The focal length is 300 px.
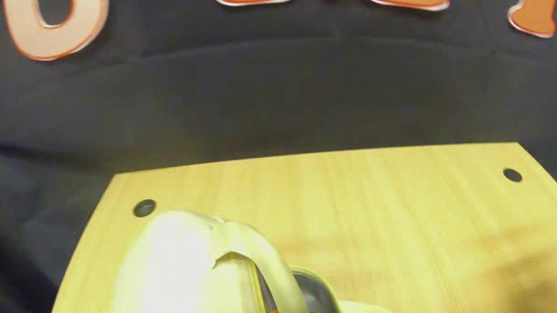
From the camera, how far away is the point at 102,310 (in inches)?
14.31

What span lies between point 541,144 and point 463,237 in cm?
50.7

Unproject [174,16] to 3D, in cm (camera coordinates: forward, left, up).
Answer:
(38.8, 16.2, 25.1)

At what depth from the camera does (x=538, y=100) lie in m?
0.51

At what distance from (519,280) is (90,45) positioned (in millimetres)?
824

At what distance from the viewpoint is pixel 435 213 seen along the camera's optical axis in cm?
45.7

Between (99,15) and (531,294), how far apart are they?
0.84 meters

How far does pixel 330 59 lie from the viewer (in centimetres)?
47.1

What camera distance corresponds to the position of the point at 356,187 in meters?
0.55

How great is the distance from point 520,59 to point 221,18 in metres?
0.61

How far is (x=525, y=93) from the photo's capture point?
0.50m

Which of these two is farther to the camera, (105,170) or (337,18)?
(105,170)

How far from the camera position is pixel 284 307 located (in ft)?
0.39

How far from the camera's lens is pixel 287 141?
1.936 feet

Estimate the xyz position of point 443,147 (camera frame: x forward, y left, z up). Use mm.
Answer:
(622, -393, 36)

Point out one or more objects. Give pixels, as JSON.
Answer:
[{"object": "suitcase lid", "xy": [173, 297]}]
